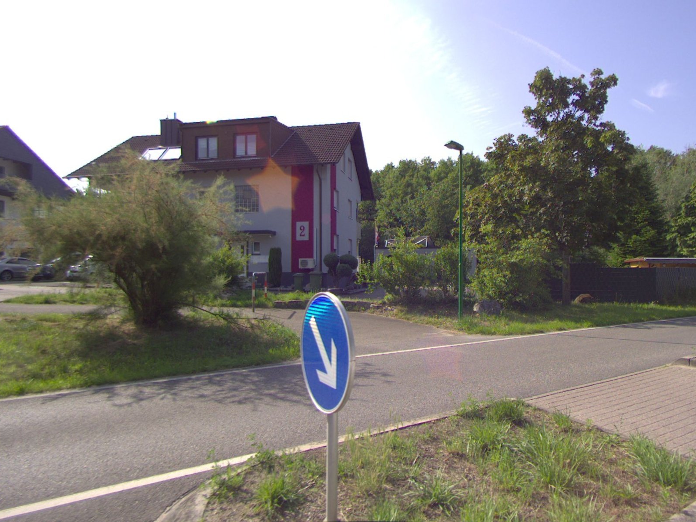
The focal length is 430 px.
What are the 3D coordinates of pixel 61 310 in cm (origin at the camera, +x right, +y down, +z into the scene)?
(-617, 103, 964)

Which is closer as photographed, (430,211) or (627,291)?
(627,291)

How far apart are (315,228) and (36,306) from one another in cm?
1501

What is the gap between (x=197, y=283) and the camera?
355 inches

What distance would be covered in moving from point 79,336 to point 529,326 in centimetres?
944

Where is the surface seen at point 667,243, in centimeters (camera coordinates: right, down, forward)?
(2062, -110, 2653)

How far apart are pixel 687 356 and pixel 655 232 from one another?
2629 cm

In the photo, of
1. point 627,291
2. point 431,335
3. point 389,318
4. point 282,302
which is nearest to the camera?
point 431,335

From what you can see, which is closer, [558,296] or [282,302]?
[282,302]

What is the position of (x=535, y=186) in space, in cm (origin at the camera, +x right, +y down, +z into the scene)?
(659, -251, 1471)

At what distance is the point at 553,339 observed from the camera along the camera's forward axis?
828 centimetres

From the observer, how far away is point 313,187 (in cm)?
2420

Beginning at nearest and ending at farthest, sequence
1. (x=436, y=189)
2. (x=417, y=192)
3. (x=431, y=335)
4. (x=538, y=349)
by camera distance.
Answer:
(x=538, y=349), (x=431, y=335), (x=436, y=189), (x=417, y=192)

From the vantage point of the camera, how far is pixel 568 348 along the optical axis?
729 centimetres

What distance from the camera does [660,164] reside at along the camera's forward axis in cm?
5438

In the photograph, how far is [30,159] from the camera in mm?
36694

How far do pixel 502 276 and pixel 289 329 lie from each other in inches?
332

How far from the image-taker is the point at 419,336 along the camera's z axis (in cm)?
890

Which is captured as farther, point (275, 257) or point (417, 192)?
point (417, 192)

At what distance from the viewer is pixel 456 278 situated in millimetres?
11909

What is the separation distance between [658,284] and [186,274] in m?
19.7

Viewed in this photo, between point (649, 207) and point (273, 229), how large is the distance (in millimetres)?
24610

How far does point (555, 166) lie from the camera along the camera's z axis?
53.0ft
